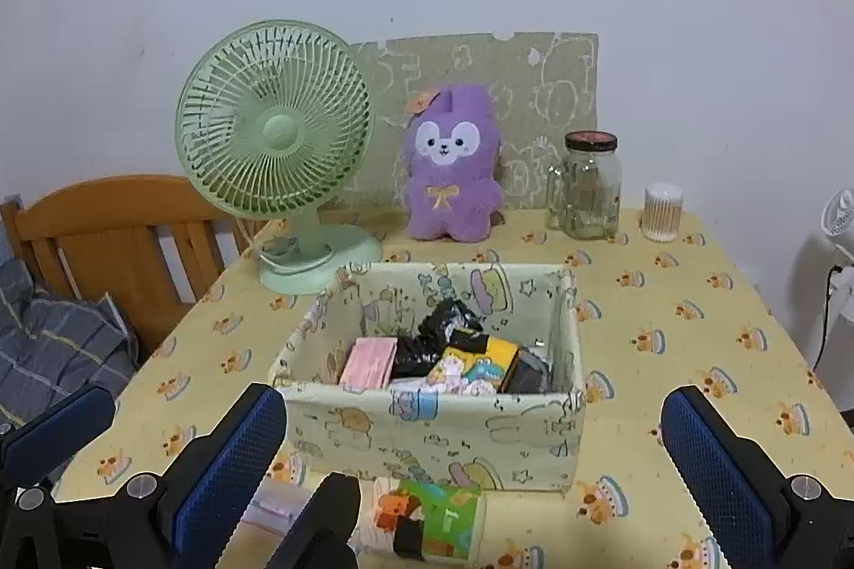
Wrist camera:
Q1. Put a dot at the midpoint of the green desk fan and the purple plush toy: is the green desk fan to the dot's right or left?
[A] right
[B] left
A1. [B] left

Q2. In a horizontally flipped copy of this photo, which side of the green desk fan would the purple plush toy be on: left or right?
[A] right
[B] left
A2. [B] left

Q3. If a point cloud filter discards everything beyond a cutoff distance, which of the purple plush toy or the green desk fan could survive while the other is cut?
[A] the green desk fan
[B] the purple plush toy
A3. [A] the green desk fan

Q4. If the camera's view of one object were obstructed by the other after lining them up, which would be getting obstructed, the green desk fan or the purple plush toy?
[A] the purple plush toy
[B] the green desk fan
A4. [A] the purple plush toy

